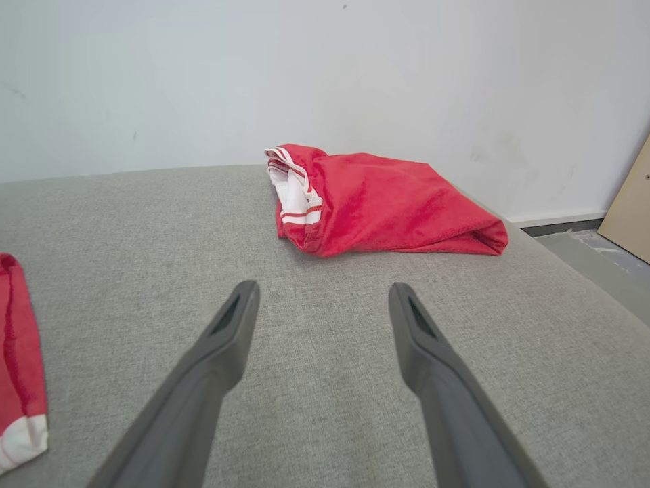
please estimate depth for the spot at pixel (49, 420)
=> Its depth is about 16.3 cm.
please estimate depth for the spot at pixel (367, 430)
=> Its depth is about 17.0 cm.
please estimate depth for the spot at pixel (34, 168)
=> Its depth is about 57.2 cm.
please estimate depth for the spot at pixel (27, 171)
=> Its depth is about 56.9 cm.
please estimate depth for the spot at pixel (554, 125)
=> Its depth is about 79.3 cm.
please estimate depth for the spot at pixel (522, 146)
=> Its depth is about 80.8 cm.
